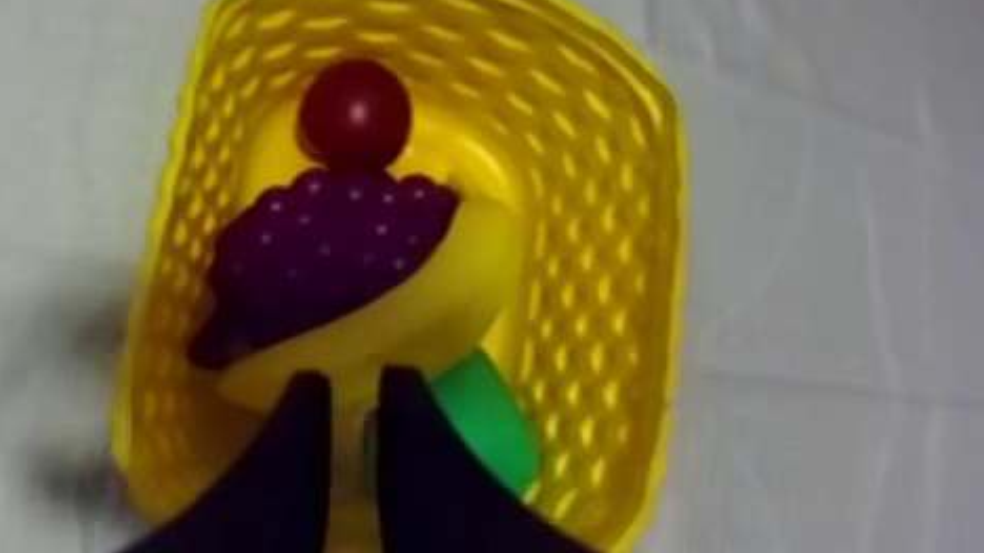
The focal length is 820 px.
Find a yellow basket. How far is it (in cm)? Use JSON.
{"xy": [547, 129], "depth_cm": 34.6}
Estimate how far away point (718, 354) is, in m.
0.377
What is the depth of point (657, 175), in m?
0.295
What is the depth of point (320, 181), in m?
0.311
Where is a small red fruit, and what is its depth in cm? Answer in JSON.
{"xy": [356, 110], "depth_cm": 32.0}
